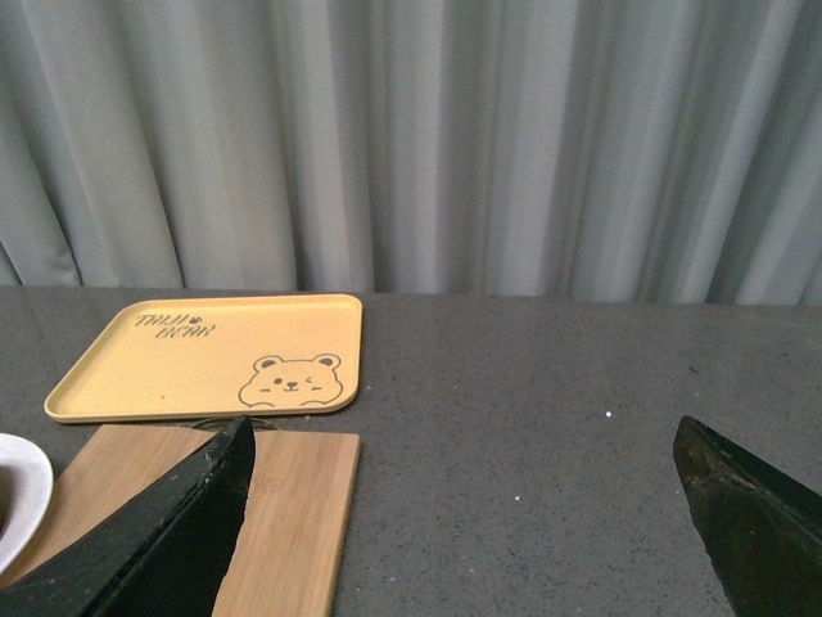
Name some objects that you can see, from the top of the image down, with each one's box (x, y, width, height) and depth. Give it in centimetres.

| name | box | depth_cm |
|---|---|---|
| gray curtain | [0, 0, 822, 303] | 60.4 |
| yellow bear tray | [45, 294, 317, 129] | 57.8 |
| wooden cutting board | [0, 425, 360, 192] | 33.8 |
| white plate | [0, 433, 54, 140] | 40.7 |

